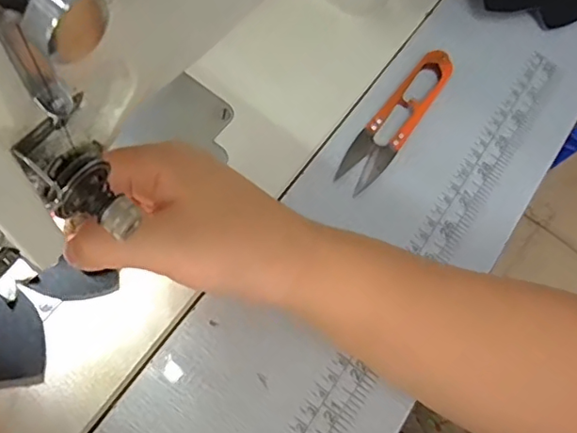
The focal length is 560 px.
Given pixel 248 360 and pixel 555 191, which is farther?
pixel 555 191

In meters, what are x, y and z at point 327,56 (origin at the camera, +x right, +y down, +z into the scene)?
(0.026, -0.107, 0.373)

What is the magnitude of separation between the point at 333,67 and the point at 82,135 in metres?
0.23

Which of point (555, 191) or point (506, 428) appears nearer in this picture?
point (506, 428)

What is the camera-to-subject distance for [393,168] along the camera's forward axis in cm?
34.7

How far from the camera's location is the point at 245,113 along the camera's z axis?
344mm

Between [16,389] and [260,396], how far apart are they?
118mm

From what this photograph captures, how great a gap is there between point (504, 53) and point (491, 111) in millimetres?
49

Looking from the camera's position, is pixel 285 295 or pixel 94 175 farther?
pixel 285 295

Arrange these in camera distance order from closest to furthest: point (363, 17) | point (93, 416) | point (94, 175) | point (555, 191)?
point (94, 175)
point (93, 416)
point (363, 17)
point (555, 191)

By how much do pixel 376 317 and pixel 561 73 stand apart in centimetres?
26.0

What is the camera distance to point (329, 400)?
11.53 inches

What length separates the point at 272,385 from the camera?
11.45 inches

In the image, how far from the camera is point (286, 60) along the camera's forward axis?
1.178ft

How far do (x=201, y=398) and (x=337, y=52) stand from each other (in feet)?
0.78

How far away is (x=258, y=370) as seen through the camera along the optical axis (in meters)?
0.29

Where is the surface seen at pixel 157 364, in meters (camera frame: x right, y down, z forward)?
(-0.067, 0.076, 0.285)

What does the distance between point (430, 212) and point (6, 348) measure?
0.799 feet

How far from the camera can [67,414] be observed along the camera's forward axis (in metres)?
0.27

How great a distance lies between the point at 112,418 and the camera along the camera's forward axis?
0.27 meters

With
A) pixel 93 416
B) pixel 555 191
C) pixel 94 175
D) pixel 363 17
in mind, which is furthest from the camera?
pixel 555 191

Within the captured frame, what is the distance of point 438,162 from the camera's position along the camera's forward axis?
35.3 centimetres

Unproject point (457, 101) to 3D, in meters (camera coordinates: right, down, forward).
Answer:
(0.112, -0.076, 0.370)
